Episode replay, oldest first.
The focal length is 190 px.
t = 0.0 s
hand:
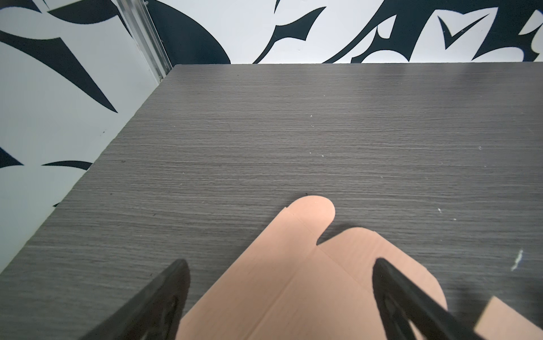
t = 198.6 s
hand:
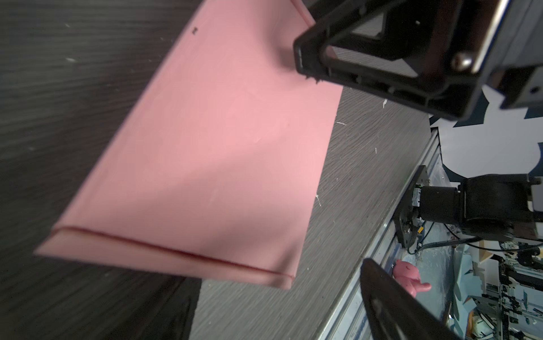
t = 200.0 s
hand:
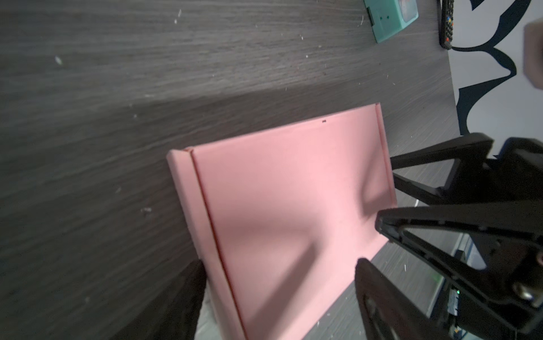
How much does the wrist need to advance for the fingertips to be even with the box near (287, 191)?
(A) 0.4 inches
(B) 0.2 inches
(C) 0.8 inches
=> (C) 0.8 inches
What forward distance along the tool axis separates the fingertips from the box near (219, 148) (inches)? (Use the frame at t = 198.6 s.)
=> 0.6 inches
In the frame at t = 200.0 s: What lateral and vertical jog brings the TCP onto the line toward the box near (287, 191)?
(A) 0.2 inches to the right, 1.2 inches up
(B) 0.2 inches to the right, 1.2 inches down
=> (A) 0.2 inches to the right, 1.2 inches up
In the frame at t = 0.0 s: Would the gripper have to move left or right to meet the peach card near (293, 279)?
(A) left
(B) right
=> (B) right
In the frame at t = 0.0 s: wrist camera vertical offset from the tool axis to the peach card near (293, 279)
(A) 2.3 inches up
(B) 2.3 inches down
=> (B) 2.3 inches down
